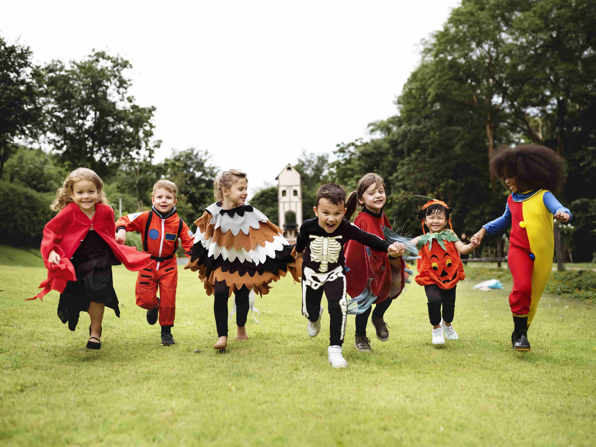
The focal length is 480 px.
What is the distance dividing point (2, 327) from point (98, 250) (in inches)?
66.4

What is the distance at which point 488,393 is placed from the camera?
11.4 ft

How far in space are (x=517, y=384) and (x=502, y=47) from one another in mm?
20916

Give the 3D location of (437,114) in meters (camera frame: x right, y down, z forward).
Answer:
(7.74, -6.02, 26.49)

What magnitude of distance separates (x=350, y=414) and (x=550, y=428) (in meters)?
1.18

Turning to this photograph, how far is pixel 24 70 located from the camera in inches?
862

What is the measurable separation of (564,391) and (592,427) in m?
0.74

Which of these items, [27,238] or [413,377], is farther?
[27,238]

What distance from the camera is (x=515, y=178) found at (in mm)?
4937

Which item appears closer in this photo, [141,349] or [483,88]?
[141,349]

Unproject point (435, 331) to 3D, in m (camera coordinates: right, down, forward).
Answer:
(1.49, 1.17, 5.17)

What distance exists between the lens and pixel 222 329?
489 centimetres

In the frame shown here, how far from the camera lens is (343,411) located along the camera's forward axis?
9.93 feet

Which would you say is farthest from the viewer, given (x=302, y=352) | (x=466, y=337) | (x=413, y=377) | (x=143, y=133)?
(x=143, y=133)

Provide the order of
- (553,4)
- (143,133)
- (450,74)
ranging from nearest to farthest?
(553,4), (450,74), (143,133)

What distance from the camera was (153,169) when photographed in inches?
1250

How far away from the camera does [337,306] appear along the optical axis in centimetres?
451

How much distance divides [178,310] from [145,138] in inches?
916

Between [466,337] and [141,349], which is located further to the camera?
[466,337]

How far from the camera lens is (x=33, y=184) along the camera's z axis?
2466 centimetres

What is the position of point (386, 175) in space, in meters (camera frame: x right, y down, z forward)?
(5.96, -3.24, 32.02)

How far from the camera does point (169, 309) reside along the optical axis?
207 inches

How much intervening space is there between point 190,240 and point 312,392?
2.64 m
